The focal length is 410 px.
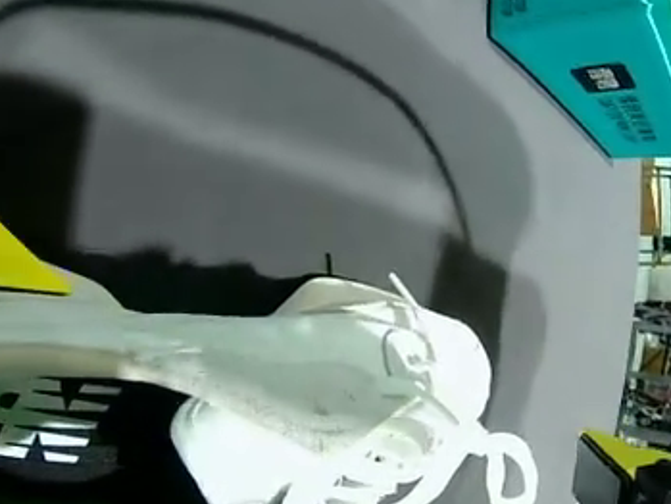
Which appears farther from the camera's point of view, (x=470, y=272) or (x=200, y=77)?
(x=470, y=272)

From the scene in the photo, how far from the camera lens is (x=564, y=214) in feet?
1.309

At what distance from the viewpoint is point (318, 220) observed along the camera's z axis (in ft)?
0.700

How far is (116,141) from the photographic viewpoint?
15.1 centimetres

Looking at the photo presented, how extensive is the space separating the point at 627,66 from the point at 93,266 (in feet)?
1.360

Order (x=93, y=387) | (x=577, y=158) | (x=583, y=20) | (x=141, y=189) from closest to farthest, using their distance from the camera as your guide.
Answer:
(x=93, y=387) < (x=141, y=189) < (x=583, y=20) < (x=577, y=158)

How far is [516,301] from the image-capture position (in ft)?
1.106

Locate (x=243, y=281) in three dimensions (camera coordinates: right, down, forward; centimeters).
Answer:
(-4.4, 1.3, 18.9)

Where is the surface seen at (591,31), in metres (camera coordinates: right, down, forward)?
(0.191, -0.187, 0.246)

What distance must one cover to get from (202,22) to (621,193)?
2.214 feet

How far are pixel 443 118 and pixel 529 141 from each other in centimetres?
13.4

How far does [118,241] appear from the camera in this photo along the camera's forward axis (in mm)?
154

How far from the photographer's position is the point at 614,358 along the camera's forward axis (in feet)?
1.910

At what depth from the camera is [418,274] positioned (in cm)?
25.9

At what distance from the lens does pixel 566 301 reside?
1.357 feet

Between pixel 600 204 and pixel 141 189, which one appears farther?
pixel 600 204

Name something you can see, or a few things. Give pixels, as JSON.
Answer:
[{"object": "insole", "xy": [31, 429]}]

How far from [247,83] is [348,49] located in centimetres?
7.1
